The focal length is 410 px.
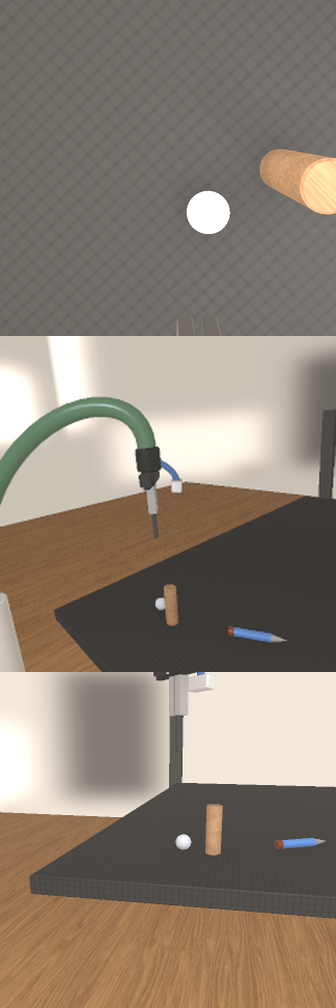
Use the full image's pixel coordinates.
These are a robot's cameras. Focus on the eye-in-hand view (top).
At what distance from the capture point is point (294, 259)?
28.7 cm

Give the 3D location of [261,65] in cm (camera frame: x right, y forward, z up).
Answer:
(6.3, 27.4, 6.9)

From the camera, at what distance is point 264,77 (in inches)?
10.83

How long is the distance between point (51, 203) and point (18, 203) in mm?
22

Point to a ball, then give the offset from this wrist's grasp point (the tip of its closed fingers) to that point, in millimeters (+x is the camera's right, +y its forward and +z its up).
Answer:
(208, 212), offset (18, 147, 16)

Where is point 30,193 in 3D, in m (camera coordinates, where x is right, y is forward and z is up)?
(-0.094, 0.282, -0.017)

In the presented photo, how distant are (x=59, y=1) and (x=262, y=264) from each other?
22.5 centimetres

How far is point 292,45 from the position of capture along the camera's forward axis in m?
0.273

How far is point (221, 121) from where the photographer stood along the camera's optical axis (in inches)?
10.93

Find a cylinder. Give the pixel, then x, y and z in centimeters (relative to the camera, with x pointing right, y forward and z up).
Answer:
[310, 179], at (6.8, 19.5, -0.5)

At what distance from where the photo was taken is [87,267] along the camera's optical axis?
0.941ft

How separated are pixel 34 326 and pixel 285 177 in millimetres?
203

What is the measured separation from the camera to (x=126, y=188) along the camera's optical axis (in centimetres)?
28.2

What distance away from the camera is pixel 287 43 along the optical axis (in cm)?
27.3

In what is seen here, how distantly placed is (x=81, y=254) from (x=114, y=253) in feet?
0.074

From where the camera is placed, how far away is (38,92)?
0.902ft
